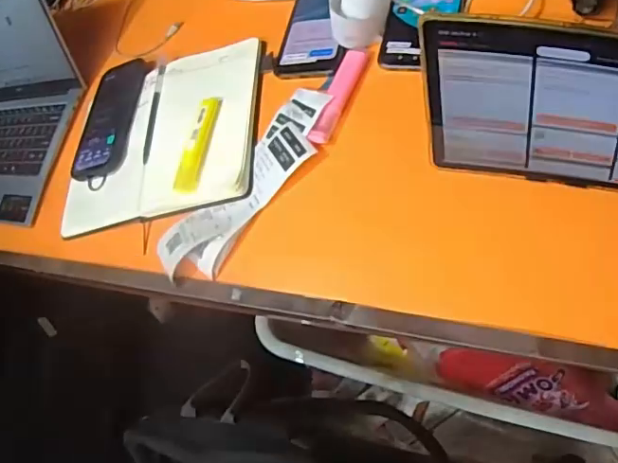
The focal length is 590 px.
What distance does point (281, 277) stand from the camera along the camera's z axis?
577 millimetres

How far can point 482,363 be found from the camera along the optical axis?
0.952 metres

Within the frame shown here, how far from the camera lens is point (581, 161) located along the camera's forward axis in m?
0.477

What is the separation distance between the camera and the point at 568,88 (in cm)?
42.6

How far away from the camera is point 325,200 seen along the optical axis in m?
0.577

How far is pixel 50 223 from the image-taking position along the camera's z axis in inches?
29.34

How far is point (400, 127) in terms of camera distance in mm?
577

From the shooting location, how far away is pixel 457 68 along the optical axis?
17.88 inches

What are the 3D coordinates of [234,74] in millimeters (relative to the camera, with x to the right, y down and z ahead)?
(-95, -187, 679)

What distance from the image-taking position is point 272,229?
592 millimetres

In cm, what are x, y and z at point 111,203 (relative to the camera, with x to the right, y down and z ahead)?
(-24.5, -4.1, 69.3)
